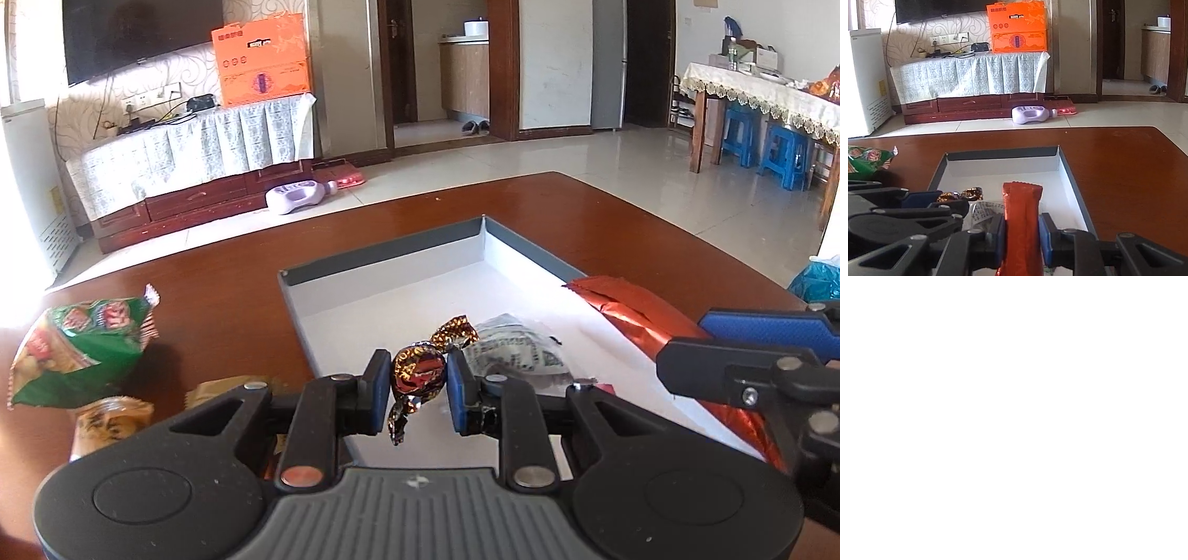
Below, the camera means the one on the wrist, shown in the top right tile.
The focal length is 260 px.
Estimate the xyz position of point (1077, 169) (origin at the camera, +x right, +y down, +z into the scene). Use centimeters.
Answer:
(9.1, 4.7, 38.8)

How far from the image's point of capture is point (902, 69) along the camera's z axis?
1853 mm

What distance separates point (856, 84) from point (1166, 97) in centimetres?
298.9

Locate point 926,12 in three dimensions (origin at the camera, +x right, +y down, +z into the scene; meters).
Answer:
(-0.803, -1.121, 2.000)

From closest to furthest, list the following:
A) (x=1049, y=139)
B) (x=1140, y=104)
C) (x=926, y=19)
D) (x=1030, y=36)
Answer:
(x=1049, y=139) < (x=1030, y=36) < (x=926, y=19) < (x=1140, y=104)

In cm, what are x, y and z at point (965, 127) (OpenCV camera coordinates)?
(-38.8, -7.8, 189.9)

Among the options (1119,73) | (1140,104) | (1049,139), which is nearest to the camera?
(1049,139)

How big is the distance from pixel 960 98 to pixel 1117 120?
1.22m

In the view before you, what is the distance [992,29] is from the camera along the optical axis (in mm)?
1765

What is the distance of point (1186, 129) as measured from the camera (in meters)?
1.70

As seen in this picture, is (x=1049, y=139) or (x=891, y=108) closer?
(x=1049, y=139)

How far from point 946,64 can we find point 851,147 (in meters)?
1.60

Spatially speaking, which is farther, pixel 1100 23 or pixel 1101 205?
pixel 1100 23

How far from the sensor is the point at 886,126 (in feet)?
6.84

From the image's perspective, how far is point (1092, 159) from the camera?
1.355ft

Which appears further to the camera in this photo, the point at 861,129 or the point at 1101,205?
the point at 861,129

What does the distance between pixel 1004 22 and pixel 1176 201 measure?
5.673ft

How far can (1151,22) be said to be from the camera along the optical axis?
10.201 feet

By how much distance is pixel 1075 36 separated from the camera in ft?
6.96

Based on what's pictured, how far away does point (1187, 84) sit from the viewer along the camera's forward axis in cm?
227.1

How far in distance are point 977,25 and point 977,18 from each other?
0.07 metres

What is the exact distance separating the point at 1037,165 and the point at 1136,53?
359.5cm

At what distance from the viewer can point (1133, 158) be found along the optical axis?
16.12 inches
